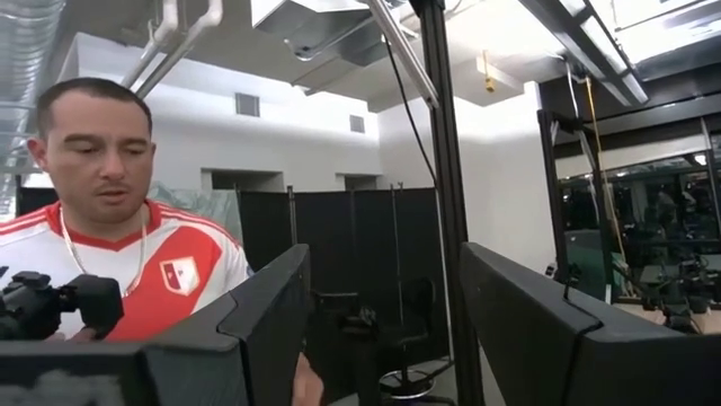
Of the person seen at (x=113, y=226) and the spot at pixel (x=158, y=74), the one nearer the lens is the person seen at (x=113, y=226).
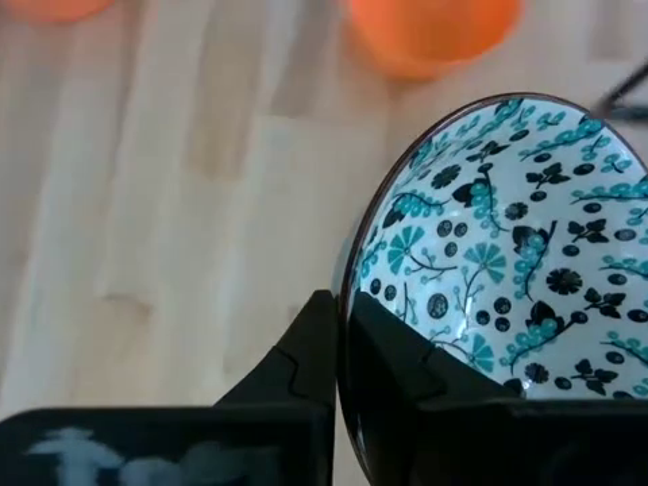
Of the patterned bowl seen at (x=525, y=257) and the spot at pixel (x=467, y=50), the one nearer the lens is the patterned bowl seen at (x=525, y=257).
